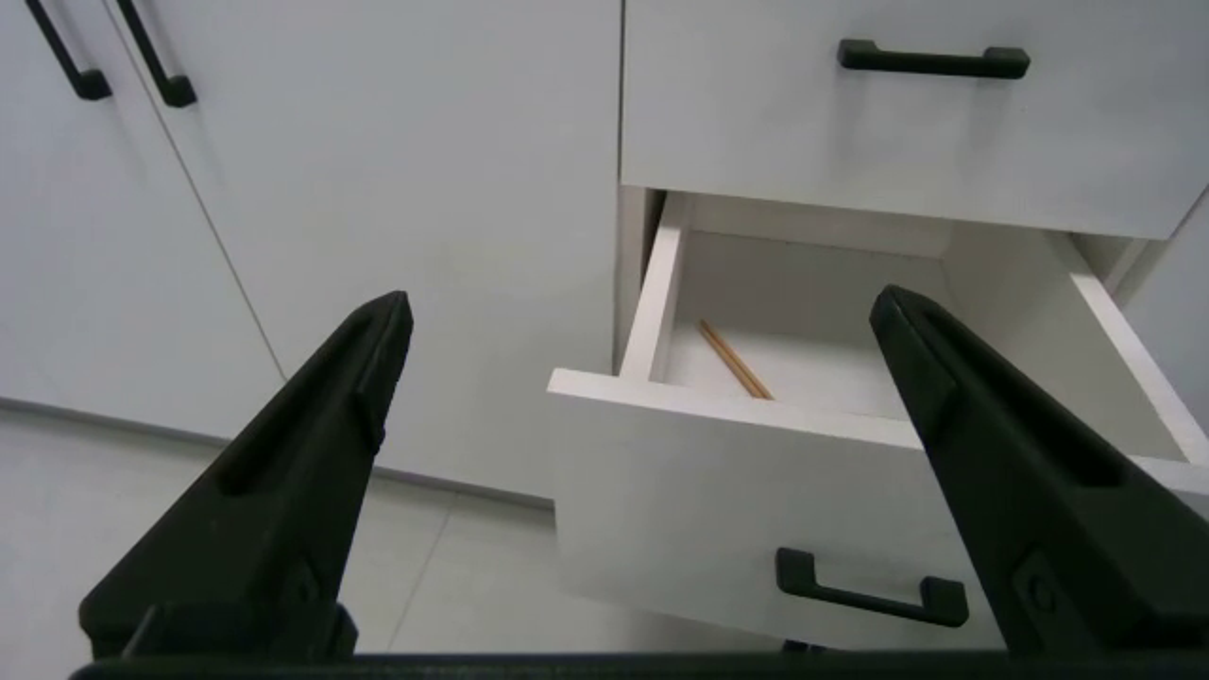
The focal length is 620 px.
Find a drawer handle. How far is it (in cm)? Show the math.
Pixel: (1002, 65)
Edges: (837, 54), (1028, 64)
Size in the image = √((1028 − 837)² + (64 − 54)²) = 191 px
True size ≈ 10.4 cm
Distance from the camera = focal length × true size / size in the image = 620 × 10.4 / 191 = 33.8 cm
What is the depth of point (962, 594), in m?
0.351
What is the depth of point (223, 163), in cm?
51.8
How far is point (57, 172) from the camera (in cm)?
56.4
